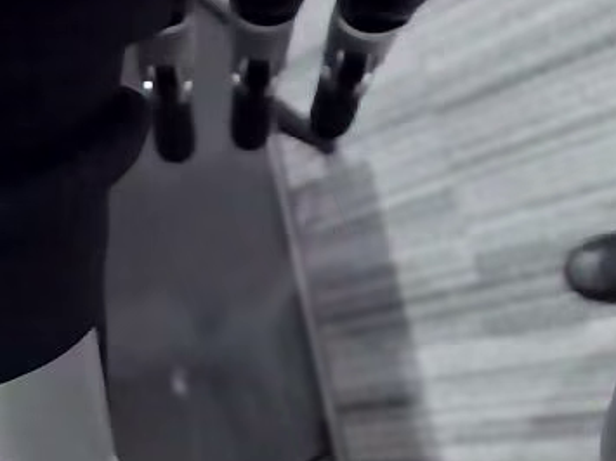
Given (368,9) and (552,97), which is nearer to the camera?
(368,9)

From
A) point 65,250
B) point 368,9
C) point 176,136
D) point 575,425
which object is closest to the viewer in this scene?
point 65,250

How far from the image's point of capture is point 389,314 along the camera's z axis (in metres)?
0.62

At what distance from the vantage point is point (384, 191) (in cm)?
62.9

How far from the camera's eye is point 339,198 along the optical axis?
2.169 feet

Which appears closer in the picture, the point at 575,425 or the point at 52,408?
the point at 52,408

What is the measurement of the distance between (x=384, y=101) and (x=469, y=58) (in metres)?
0.10

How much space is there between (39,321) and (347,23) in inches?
3.54

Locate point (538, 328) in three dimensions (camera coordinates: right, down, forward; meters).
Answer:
(0.230, 0.098, 0.547)

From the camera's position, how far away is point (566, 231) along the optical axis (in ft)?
1.78

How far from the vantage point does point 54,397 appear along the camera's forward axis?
0.07 metres

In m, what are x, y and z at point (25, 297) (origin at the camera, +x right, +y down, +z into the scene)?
(-0.034, 0.008, 0.060)

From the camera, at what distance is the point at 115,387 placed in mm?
268

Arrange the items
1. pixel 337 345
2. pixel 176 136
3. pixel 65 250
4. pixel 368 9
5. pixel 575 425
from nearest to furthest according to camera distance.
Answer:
pixel 65 250, pixel 368 9, pixel 176 136, pixel 575 425, pixel 337 345

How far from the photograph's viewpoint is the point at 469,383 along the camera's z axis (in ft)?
1.89

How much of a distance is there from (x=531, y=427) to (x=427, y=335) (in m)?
0.13

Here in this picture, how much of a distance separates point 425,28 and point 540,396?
16.34 inches

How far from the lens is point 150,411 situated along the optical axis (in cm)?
28.3

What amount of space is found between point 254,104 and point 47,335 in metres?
0.10

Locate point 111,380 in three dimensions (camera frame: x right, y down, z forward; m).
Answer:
(-0.103, 0.078, 0.267)

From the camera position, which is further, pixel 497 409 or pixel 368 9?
pixel 497 409

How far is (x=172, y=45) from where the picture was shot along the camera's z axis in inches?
4.89

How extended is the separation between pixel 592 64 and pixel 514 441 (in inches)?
15.18
